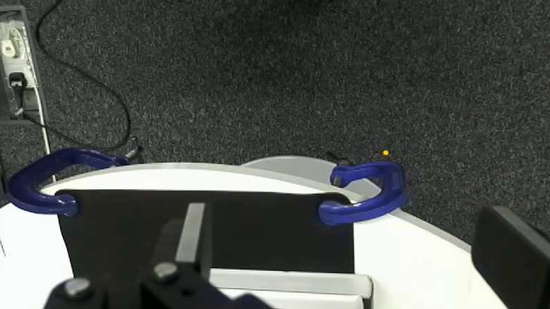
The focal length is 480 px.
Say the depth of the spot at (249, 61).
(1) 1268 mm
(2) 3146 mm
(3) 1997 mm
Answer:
1
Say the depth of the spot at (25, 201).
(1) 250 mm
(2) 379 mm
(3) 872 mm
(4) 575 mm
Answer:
4
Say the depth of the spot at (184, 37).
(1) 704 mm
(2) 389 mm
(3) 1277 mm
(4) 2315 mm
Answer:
3
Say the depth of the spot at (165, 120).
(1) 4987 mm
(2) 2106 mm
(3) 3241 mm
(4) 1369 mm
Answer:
4
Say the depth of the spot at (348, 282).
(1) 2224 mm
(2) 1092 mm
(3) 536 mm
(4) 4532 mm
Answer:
3
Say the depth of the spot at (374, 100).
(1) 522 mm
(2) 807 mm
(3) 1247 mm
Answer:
3
